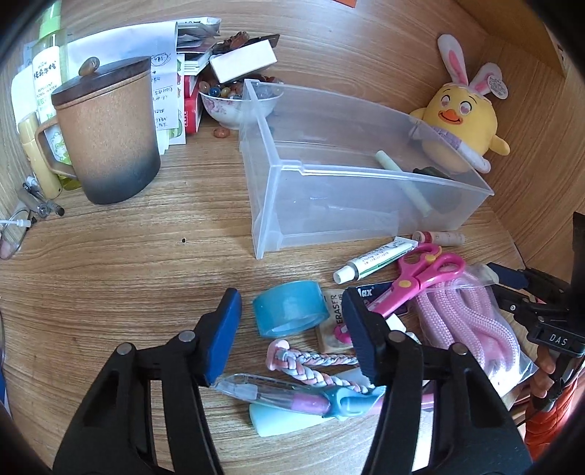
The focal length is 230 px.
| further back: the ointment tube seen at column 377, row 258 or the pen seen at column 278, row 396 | The ointment tube |
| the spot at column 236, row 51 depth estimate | 0.180 metres |
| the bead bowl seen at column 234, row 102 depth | 0.204 metres |
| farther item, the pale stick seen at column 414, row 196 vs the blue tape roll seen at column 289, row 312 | The pale stick |
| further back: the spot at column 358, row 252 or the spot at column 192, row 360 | The spot at column 358, row 252 |
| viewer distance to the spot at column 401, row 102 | 0.345 metres |
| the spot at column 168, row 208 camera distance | 0.164 metres |
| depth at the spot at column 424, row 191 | 0.141 metres |
